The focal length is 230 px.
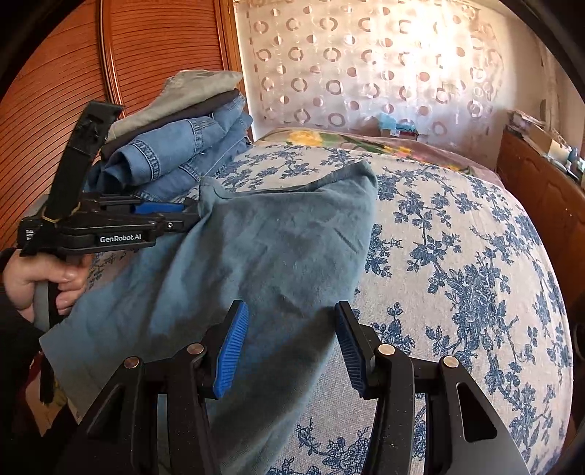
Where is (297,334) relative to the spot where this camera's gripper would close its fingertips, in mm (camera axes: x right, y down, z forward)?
(2, 9, -14)

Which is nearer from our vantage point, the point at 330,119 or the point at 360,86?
the point at 360,86

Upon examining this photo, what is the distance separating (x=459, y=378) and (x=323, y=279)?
9.7 centimetres

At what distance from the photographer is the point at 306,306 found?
12.5cm

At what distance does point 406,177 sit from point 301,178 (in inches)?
5.62

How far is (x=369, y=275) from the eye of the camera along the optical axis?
0.161 meters

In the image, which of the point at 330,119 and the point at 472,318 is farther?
the point at 330,119

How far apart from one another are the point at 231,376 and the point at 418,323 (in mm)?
118

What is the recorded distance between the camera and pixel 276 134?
4.151ft

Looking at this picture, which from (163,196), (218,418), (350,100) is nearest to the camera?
(218,418)

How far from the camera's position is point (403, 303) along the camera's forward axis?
140 millimetres

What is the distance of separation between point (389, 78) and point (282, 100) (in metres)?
1.025

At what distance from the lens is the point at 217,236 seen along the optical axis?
0.180 metres

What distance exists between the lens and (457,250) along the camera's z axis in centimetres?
16.6

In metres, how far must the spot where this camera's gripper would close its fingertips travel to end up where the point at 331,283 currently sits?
0.029

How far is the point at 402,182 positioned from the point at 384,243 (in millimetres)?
125

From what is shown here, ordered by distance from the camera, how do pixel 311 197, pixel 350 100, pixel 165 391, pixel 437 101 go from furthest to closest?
pixel 350 100, pixel 437 101, pixel 311 197, pixel 165 391

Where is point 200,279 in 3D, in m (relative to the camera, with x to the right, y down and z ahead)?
(-0.066, 0.022, 0.156)

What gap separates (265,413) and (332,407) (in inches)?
1.45

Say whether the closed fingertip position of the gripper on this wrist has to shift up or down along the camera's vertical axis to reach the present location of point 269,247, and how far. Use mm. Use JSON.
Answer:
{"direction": "up", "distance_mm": 38}

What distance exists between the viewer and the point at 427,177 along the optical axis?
263 millimetres

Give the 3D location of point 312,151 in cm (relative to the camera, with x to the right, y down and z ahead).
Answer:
(3.6, -16.3, 34.9)

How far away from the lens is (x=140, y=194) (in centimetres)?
24.0

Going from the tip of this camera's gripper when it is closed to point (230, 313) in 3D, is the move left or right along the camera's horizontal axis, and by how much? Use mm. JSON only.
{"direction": "left", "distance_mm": 30}

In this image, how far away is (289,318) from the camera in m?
0.122

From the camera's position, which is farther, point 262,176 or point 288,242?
point 262,176

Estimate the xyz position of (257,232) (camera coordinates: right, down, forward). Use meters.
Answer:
(-0.026, -0.013, 0.176)
